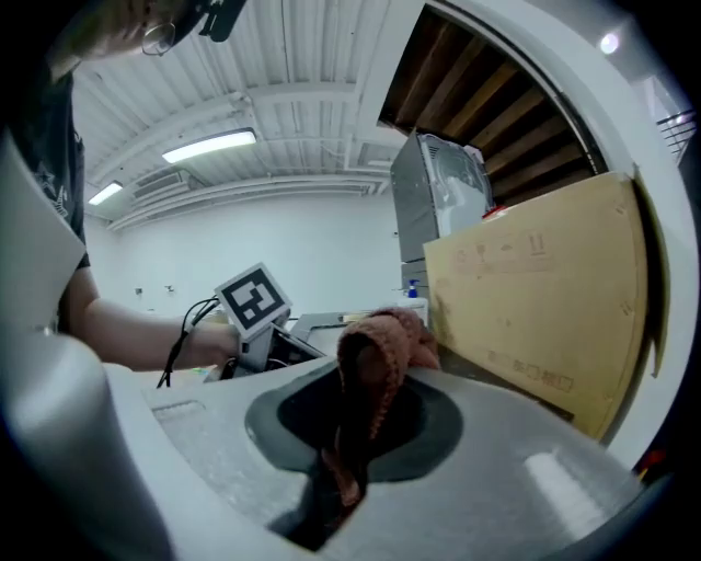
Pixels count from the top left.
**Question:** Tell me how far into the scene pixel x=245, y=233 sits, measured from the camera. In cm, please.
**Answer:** 247.6 cm

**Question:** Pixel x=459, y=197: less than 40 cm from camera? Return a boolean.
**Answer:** false

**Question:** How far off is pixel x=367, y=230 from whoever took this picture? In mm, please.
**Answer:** 2770 mm

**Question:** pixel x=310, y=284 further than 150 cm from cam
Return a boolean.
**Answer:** true

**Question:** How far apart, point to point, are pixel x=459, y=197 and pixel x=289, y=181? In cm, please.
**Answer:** 236.9 cm

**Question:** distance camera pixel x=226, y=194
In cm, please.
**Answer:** 216.6 cm

